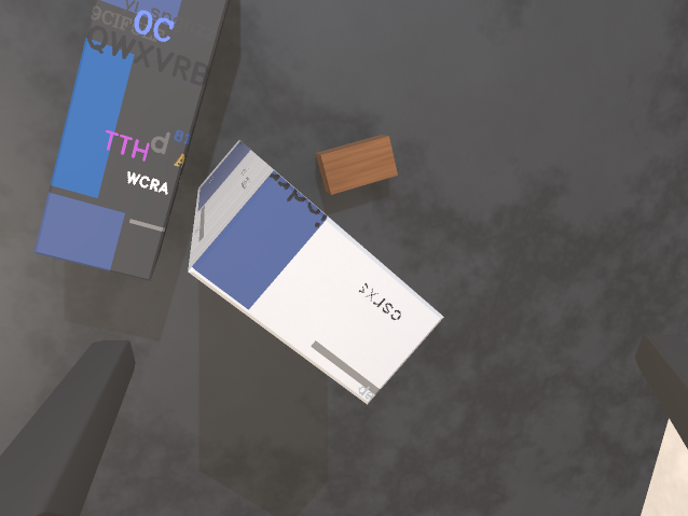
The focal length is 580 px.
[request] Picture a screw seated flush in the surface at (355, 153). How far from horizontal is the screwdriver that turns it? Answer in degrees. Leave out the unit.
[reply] 90
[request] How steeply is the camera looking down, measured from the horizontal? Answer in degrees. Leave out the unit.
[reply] 71
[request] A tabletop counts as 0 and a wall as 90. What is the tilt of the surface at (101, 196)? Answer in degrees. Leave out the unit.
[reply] 0
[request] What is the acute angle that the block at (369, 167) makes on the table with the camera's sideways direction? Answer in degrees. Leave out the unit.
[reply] 14
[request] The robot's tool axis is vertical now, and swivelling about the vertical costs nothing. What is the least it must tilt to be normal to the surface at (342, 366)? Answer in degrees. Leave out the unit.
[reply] 0
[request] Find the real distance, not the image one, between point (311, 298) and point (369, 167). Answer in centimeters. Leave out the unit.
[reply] 13.6
